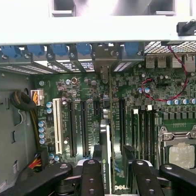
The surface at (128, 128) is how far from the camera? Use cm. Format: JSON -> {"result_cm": 25.9}
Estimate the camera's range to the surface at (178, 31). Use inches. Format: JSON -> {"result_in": 4.2}
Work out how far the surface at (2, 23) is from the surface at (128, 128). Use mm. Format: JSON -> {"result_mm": 213}
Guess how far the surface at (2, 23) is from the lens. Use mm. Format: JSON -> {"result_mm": 105}
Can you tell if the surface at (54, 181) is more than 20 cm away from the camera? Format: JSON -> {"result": false}
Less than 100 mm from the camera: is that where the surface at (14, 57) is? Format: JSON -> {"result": false}
